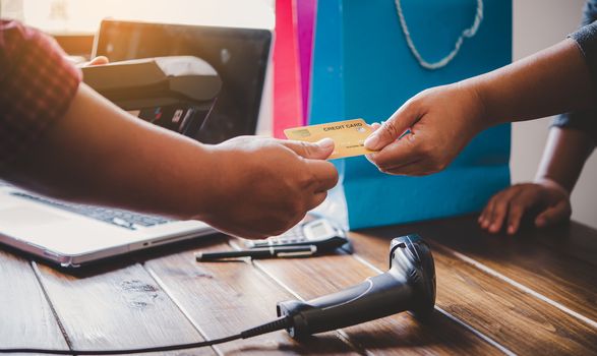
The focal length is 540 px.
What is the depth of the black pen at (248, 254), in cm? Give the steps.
Opposite edges: (195, 257), (317, 249)
Physical size parallel to the image plane ≈ 17.9 cm
Apparent size = √((317 - 195)² + (257 - 249)²) = 122 px
Distance = focal length · physical size / apparent size = 540 · 17.9 / 122 = 79.2 cm
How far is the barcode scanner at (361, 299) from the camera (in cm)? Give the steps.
Opposite edges: (277, 305), (436, 275)
Physical size parallel to the image plane ≈ 17.6 cm
Apparent size = √((436 - 277)² + (305 - 275)²) = 162 px
Distance = focal length · physical size / apparent size = 540 · 17.6 / 162 = 58.7 cm
